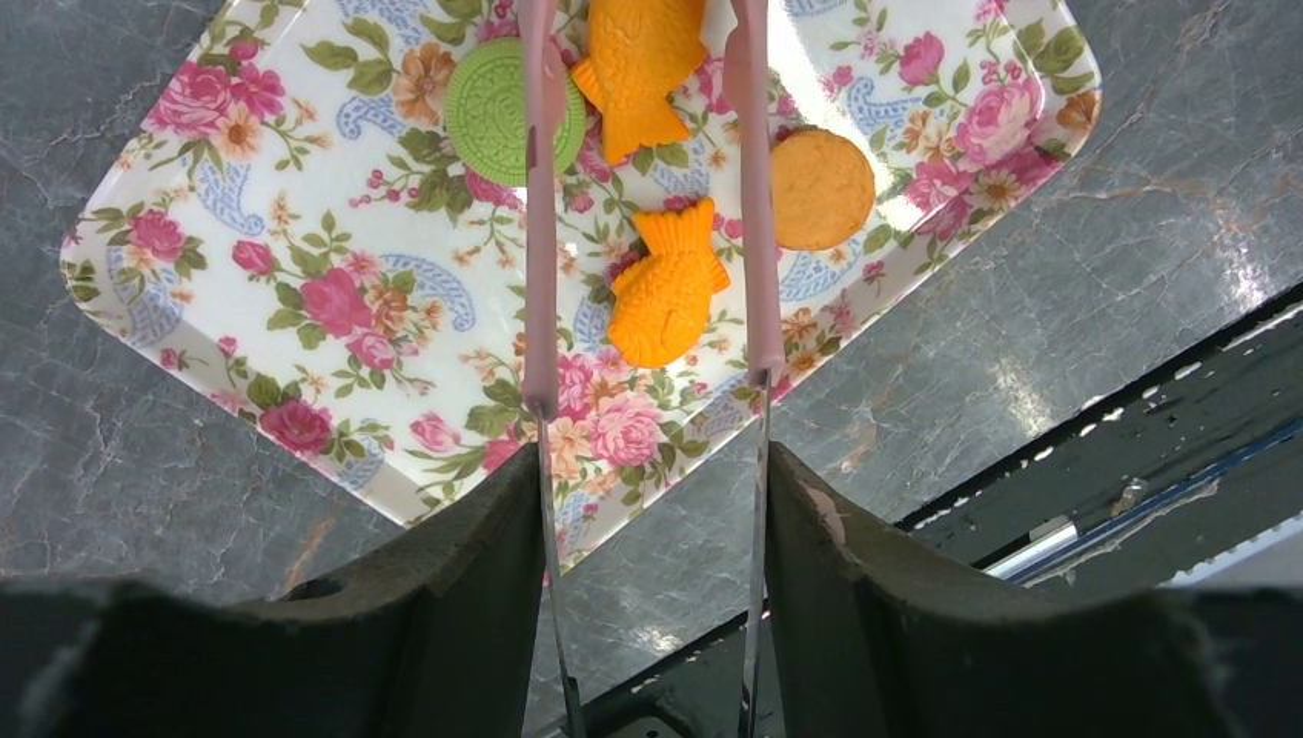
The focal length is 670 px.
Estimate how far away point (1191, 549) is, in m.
0.323
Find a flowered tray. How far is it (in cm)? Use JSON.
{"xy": [295, 249], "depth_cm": 23.1}
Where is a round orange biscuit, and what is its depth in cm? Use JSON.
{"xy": [821, 176], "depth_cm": 22.4}
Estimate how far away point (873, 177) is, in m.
0.225
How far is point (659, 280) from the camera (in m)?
0.228
